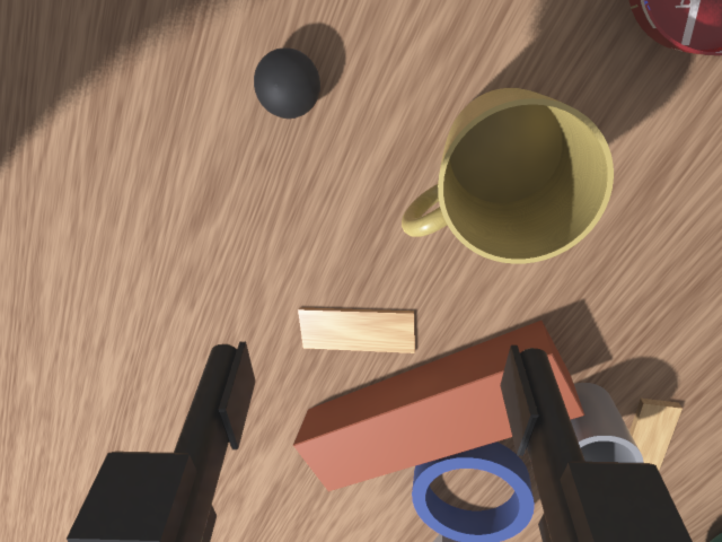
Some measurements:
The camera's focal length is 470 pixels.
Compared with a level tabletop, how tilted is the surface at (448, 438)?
0 degrees
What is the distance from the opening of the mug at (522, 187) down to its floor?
91 mm
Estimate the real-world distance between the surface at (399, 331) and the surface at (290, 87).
189 mm
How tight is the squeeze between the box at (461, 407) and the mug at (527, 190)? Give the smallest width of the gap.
89 mm
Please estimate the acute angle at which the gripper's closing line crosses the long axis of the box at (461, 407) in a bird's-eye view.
31 degrees
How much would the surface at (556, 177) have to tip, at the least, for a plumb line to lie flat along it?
3 degrees
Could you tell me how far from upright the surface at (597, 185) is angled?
0 degrees
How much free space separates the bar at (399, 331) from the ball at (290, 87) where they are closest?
145 mm
